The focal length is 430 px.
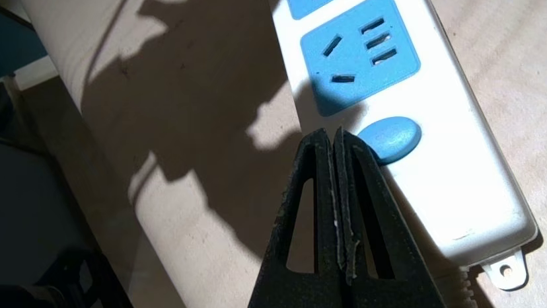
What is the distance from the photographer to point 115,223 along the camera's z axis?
48.28 inches

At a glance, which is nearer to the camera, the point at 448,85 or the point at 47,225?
the point at 448,85

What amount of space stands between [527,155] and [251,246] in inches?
3.97

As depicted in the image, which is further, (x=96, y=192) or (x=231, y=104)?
(x=96, y=192)

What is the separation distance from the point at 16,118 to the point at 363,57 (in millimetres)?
1613

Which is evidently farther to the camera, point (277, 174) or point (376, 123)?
point (277, 174)

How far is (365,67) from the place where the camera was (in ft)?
0.449

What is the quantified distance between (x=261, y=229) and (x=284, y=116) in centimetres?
4.5

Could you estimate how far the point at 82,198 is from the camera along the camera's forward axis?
1317 millimetres

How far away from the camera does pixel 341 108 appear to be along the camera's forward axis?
5.41 inches

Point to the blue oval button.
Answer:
(391, 139)

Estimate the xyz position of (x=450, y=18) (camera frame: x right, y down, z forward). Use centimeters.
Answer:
(5.9, -4.5, 13.9)

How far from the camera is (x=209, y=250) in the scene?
0.176 meters

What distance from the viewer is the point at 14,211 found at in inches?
42.65

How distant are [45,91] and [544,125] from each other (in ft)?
5.779

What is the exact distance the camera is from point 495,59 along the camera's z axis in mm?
126

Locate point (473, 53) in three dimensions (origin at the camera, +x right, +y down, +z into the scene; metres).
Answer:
(0.063, -0.032, 0.131)

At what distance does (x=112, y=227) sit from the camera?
1.226 meters
